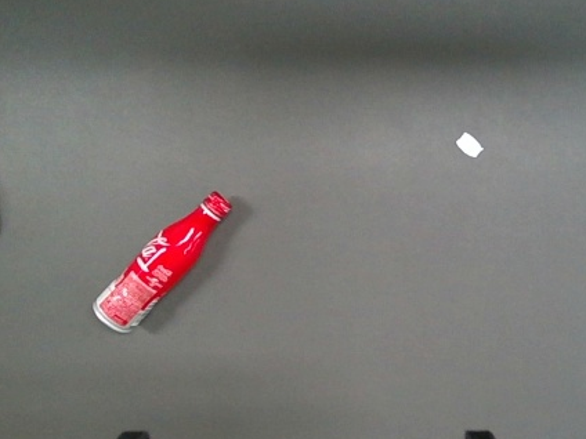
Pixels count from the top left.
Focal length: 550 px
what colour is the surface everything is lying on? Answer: dark grey
What is the distance between the small white scrap at (x=470, y=142) and point (x=112, y=62), measured point to point in centimeters? Answer: about 38.1 centimetres
From where this photo was taken, how far away is point (x=532, y=250) in centimeters? Answer: about 57.1 centimetres
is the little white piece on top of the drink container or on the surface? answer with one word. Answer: surface
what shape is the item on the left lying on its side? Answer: a bottle shape with a narrow neck
